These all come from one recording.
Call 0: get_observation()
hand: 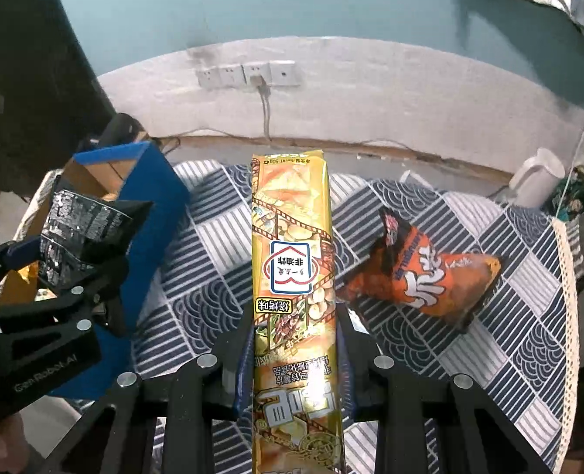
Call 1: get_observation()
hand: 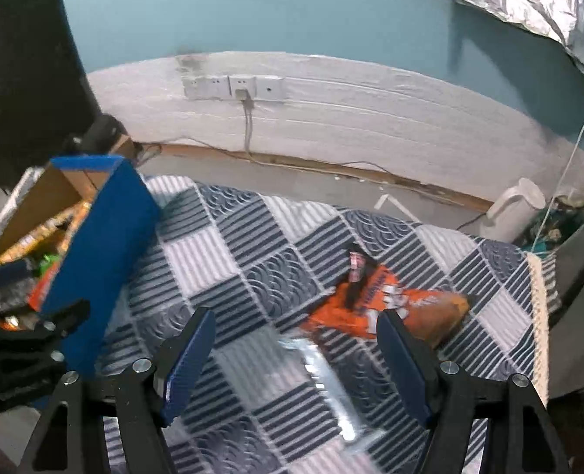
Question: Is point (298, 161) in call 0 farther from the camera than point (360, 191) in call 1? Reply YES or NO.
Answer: NO

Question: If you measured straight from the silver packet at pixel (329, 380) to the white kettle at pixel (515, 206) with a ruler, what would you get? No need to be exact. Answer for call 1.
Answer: around 0.76 m

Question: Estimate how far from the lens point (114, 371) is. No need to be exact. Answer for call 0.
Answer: around 0.24 m

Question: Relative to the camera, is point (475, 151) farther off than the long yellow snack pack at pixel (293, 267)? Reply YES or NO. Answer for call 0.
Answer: YES

